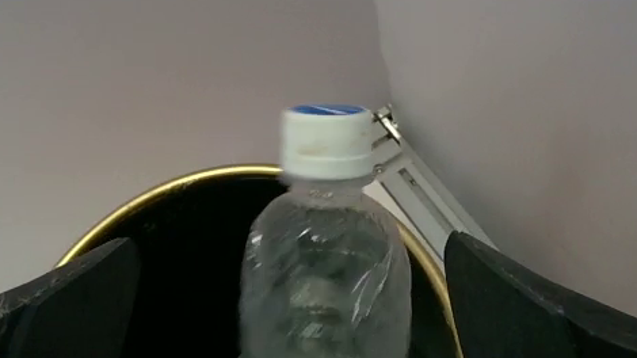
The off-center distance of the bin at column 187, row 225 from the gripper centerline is 6.4 centimetres to the left.
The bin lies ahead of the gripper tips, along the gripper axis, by 9.7 centimetres.
